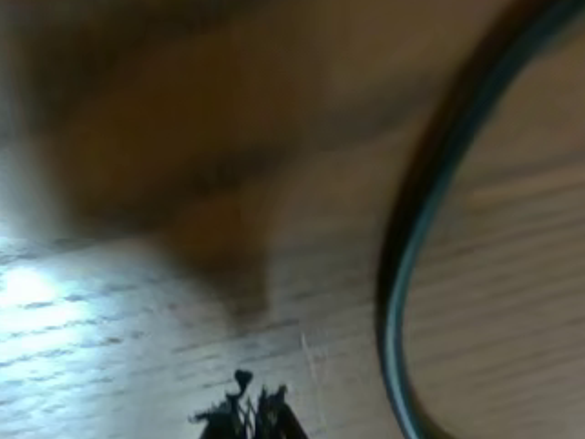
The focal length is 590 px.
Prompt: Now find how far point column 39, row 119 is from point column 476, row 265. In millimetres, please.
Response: 81 millimetres

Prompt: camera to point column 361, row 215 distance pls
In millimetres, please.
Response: 104 millimetres

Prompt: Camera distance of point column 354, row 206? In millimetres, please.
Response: 102 millimetres

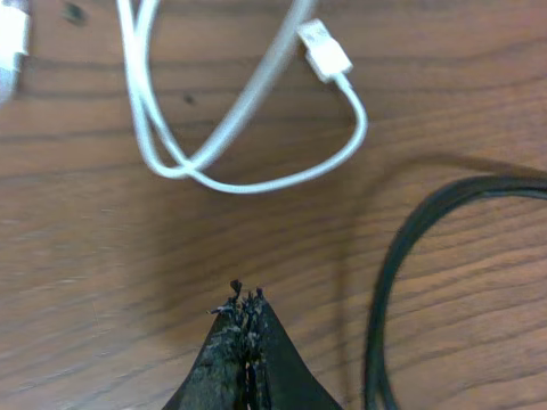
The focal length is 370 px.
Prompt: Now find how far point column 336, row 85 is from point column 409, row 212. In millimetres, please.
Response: 64 millimetres

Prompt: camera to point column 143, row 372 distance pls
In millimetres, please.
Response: 133 millimetres

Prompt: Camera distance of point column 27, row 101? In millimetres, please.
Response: 142 millimetres

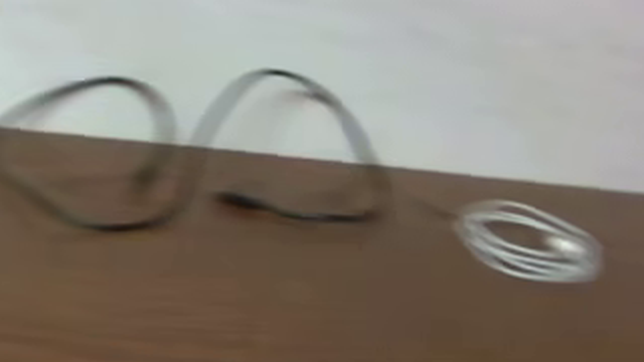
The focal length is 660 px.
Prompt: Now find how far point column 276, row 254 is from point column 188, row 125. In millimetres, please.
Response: 193 millimetres

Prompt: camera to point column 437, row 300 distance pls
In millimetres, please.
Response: 448 millimetres

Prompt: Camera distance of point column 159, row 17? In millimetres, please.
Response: 559 millimetres

